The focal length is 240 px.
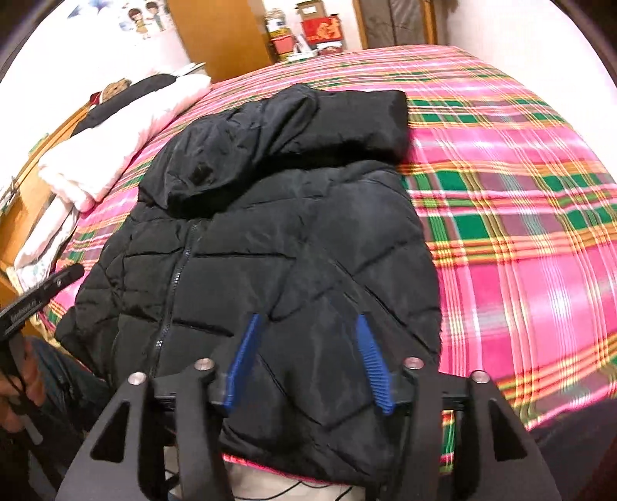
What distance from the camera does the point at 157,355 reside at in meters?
0.181

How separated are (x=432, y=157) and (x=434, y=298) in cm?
22.6

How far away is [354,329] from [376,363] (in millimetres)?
71

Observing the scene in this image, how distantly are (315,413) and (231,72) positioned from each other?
8.871ft

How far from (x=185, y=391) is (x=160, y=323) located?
0.589 feet

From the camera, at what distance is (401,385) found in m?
0.065

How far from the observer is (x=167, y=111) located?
2.527 ft

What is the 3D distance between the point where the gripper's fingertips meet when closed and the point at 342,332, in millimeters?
36

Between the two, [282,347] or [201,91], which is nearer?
[282,347]

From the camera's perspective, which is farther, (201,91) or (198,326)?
(201,91)

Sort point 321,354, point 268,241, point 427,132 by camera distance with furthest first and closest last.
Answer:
point 427,132 > point 268,241 > point 321,354

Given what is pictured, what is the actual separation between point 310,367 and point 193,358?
10.2 cm

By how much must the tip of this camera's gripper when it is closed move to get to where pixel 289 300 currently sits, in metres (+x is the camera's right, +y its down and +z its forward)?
(-0.014, -0.004, 0.051)

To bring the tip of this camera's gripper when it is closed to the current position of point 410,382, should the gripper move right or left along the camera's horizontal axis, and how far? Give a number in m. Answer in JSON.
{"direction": "right", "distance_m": 0.033}

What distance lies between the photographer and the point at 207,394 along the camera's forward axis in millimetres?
62

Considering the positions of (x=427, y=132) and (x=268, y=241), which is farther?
(x=427, y=132)

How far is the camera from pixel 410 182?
0.855 ft

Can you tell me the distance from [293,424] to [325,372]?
4.2cm

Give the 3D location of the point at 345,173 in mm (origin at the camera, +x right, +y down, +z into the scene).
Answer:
(43, -94, 250)

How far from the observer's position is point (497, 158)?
0.807ft

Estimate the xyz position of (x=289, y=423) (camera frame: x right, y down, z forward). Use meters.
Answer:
(-0.011, 0.108, 0.125)

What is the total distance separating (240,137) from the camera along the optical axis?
0.867ft

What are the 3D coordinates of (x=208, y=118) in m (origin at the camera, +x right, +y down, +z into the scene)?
(-0.160, -0.227, 0.314)

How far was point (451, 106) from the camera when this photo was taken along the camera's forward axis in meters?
0.346

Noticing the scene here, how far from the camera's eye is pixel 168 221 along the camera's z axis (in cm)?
28.7

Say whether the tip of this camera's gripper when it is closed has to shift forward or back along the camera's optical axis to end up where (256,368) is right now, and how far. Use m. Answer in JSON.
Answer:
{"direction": "forward", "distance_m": 0.025}

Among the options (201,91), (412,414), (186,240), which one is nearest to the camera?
(412,414)
